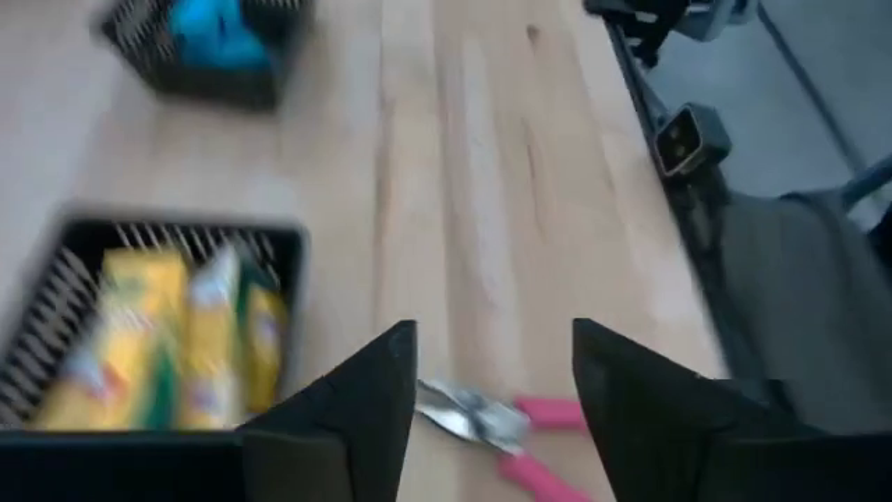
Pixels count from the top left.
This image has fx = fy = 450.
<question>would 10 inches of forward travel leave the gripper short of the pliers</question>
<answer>no</answer>
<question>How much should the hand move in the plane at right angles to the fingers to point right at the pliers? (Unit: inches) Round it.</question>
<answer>0 inches to the right / 5 inches down</answer>
